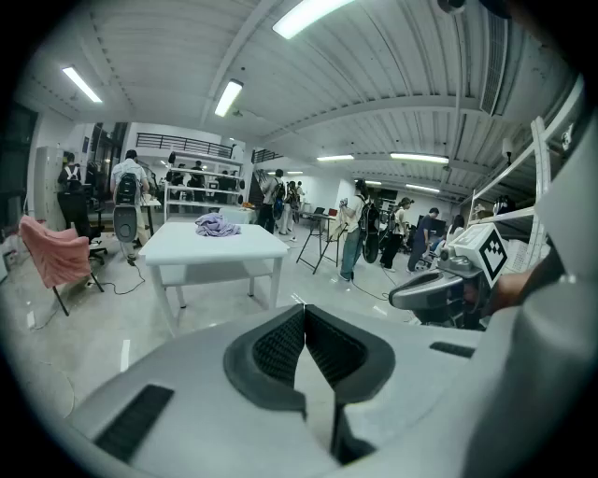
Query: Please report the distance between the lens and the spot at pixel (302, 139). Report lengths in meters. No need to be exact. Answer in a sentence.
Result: It's 3.6m away.
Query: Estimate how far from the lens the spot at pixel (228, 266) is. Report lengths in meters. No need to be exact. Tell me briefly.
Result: Roughly 0.9m.
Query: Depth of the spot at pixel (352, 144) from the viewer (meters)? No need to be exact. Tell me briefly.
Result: Somewhere near 3.2m.
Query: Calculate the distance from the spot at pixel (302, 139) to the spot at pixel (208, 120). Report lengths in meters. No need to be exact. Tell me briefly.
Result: roughly 2.6m
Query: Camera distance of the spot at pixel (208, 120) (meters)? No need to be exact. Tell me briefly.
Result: Looks like 2.7m.
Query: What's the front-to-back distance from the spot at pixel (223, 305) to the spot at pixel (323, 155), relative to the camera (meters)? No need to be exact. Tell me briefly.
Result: Roughly 3.4m farther from the camera.
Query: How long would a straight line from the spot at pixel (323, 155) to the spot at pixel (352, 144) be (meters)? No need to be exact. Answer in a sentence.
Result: I get 1.5m.
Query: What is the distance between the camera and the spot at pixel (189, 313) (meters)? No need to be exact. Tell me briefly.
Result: Looks like 1.0m.
